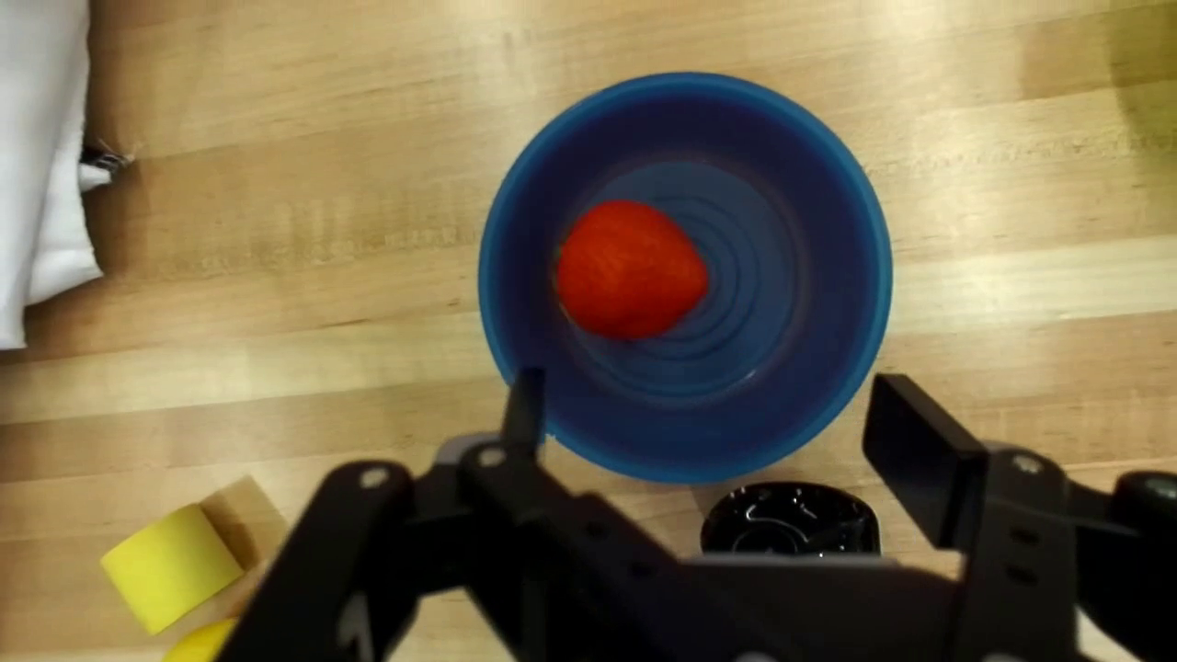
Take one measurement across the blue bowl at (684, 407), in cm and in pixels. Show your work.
Real size ≈ 12.1 cm
Opposite edges: (554, 119), (817, 432)
Size in the image = √((817 − 554)² + (432 − 119)²) = 409 px
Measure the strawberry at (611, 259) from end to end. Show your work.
Real size ≈ 4.8 cm
Opposite edges: (575, 223), (675, 323)
Size in the image = √((675 − 575)² + (323 − 223)²) = 141 px
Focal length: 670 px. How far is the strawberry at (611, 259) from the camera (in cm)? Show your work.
Depth = focal length × real size ÷ size in the image = 670 × 4.8 ÷ 141 = 22.8 cm
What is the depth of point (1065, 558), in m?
0.087
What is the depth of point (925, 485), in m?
0.135
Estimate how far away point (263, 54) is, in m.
0.275
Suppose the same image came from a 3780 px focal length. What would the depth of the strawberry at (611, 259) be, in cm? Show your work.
Depth = focal length × real size ÷ size in the image = 3780 × 4.8 ÷ 141 = 128.7 cm
